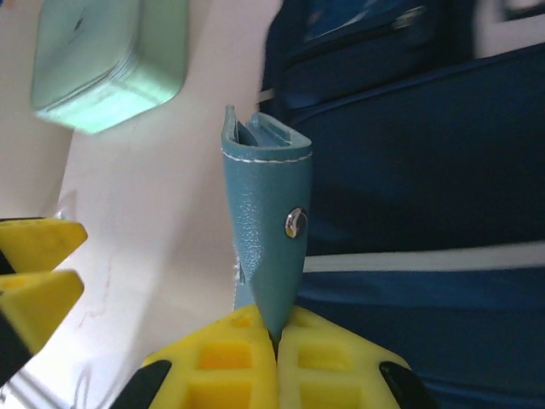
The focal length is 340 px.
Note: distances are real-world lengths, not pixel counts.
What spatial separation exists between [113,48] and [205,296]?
32.5cm

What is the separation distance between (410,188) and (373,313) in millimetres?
71

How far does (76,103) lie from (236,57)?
243mm

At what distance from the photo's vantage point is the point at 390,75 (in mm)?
212

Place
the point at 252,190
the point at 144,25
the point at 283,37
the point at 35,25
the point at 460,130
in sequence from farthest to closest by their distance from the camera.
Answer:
the point at 35,25, the point at 144,25, the point at 283,37, the point at 460,130, the point at 252,190

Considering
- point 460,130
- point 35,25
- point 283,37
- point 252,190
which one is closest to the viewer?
point 252,190

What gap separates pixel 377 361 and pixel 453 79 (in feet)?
0.56

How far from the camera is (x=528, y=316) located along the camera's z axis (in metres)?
0.14

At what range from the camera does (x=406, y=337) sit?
0.553 feet

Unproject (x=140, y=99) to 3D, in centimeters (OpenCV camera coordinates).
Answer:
(-18.5, -14.9, 47.0)

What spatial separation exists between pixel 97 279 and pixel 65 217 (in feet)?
0.50

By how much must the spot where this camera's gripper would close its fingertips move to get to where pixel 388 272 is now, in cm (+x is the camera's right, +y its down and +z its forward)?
(6.1, 0.2, 8.3)

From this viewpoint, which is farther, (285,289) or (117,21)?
(117,21)

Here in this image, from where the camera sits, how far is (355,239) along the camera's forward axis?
0.629 feet

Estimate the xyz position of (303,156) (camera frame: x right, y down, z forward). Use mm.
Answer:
(6, -9, 62)

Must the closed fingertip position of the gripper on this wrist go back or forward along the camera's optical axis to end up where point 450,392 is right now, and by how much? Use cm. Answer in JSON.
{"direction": "forward", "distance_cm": 5.8}

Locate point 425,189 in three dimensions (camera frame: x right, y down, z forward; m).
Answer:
(0.082, -0.008, 0.177)

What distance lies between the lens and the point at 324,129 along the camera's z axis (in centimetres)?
21.6

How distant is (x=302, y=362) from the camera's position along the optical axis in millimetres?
67

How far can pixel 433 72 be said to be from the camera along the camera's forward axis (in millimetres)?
187

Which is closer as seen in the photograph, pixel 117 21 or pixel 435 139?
pixel 435 139

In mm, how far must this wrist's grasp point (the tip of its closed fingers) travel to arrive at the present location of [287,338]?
22

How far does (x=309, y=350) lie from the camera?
0.233ft

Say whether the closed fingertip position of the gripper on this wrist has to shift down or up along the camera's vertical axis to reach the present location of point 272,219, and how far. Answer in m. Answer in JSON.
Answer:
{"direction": "up", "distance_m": 0.031}

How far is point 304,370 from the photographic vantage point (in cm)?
6.2

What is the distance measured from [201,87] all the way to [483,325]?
1.361 ft

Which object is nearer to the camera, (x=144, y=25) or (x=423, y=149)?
(x=423, y=149)
